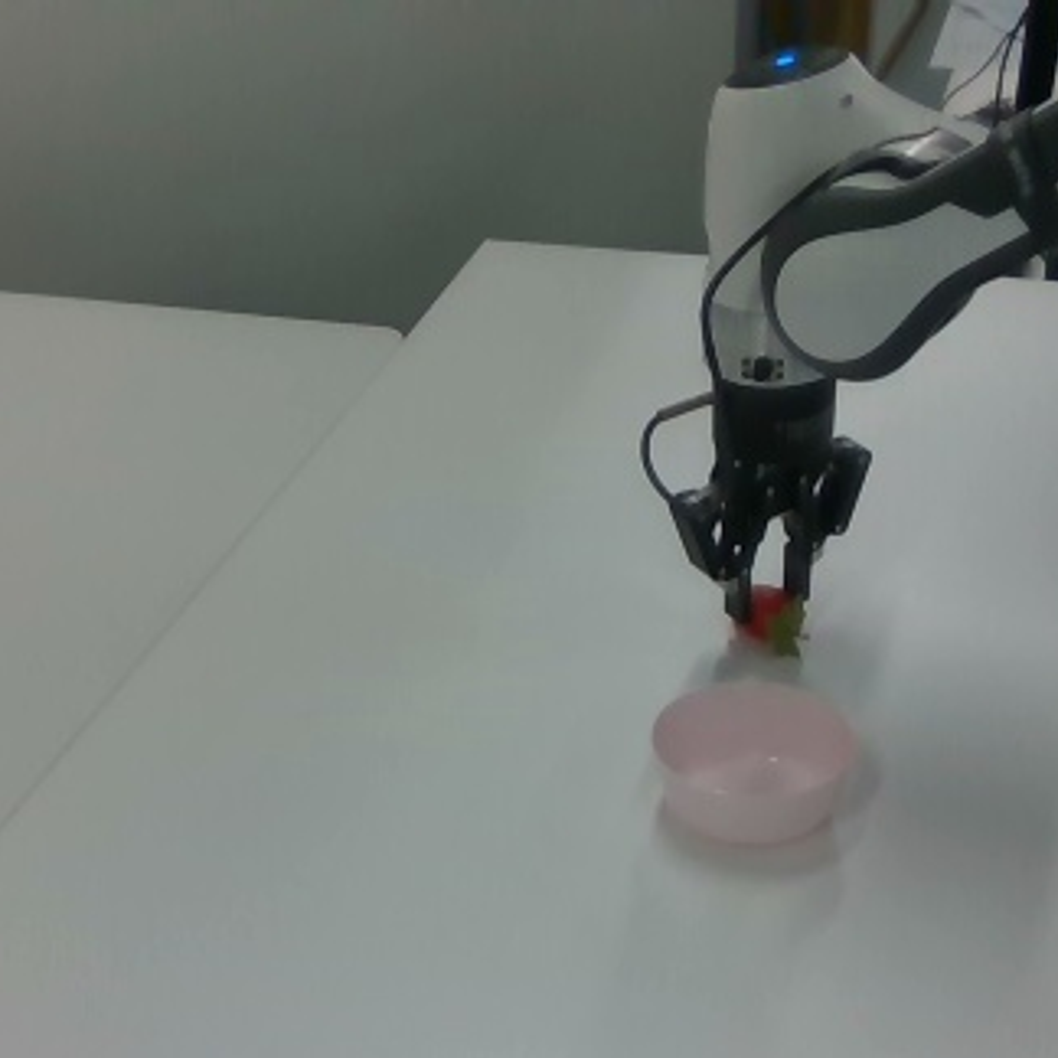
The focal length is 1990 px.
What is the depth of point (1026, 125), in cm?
95.1
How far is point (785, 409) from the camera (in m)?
1.19
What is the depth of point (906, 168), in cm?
104.2
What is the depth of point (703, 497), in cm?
124.1
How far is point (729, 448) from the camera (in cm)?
122.6
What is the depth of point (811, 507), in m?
1.27
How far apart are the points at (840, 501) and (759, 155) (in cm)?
26.4
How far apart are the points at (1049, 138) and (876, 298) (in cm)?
11.1
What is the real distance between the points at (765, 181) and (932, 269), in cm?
14.6
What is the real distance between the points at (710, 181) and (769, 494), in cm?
20.4
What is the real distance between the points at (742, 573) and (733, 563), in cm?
0.9
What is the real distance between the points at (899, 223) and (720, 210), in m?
0.16
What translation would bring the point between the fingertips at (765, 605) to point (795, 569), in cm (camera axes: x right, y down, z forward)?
1.8, -2.3, -0.6
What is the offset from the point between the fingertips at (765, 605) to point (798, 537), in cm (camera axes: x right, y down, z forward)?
1.7, -4.3, -2.1
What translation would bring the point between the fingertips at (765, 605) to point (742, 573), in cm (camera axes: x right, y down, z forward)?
-2.4, -1.7, -4.4
